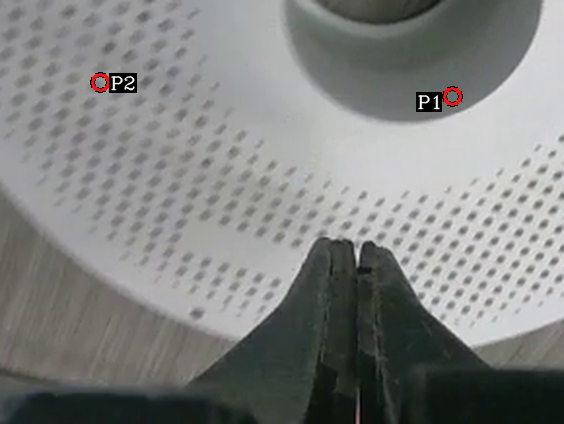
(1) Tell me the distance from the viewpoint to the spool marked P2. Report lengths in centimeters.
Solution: ~16.3 centimeters
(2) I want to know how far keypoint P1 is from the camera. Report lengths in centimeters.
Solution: ~17.4 centimeters
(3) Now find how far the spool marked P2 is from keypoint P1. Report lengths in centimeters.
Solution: ~7.8 centimeters
